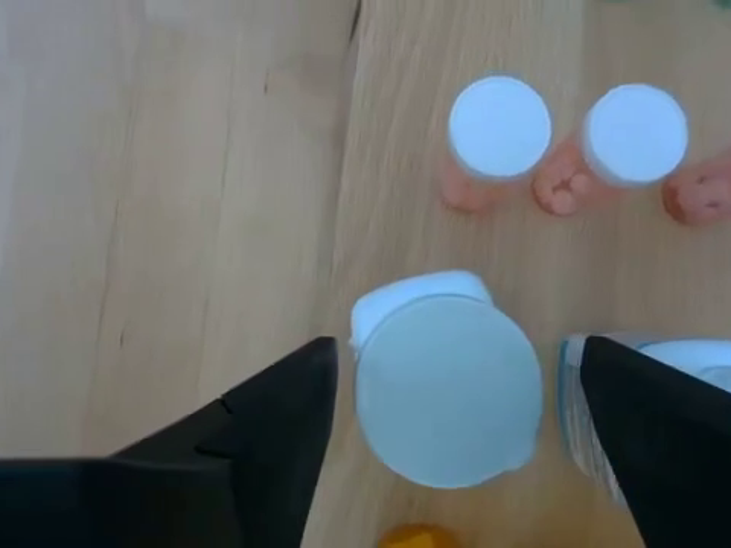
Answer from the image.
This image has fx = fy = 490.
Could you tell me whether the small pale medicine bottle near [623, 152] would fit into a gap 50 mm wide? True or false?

true

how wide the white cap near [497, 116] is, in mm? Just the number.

26

